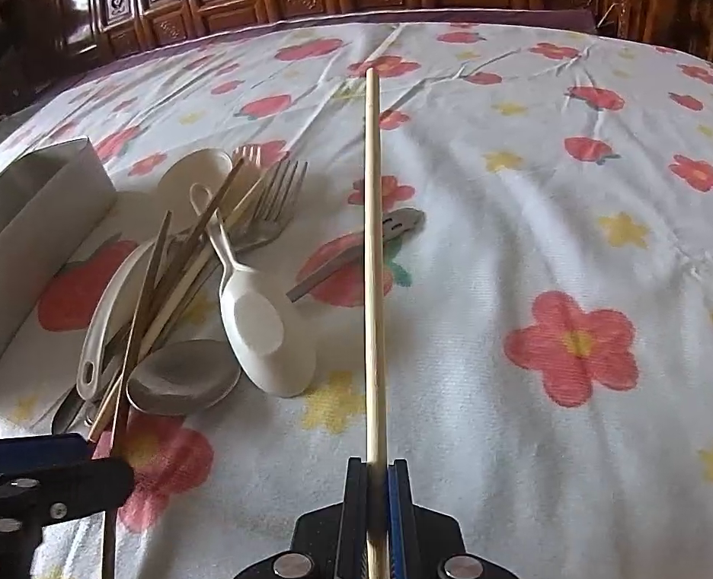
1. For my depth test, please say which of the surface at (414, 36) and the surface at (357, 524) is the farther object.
The surface at (414, 36) is deeper.
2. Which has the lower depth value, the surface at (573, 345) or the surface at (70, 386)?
The surface at (573, 345) is in front.
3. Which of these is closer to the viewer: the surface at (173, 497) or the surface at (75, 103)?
I'd say the surface at (173, 497).
